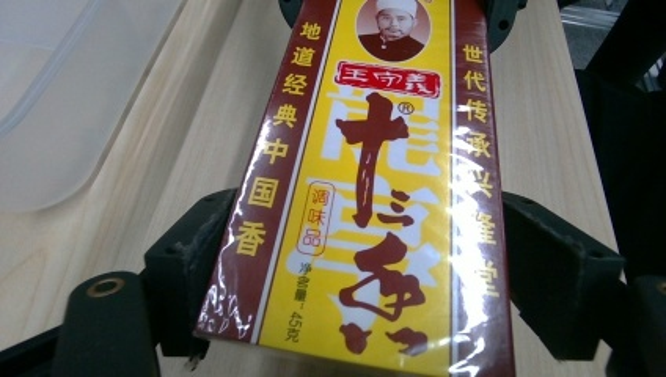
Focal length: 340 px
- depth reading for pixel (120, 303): 5.5 cm
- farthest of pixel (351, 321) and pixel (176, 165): Pixel (176, 165)
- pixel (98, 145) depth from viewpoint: 14.7 cm
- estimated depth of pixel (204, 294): 6.5 cm
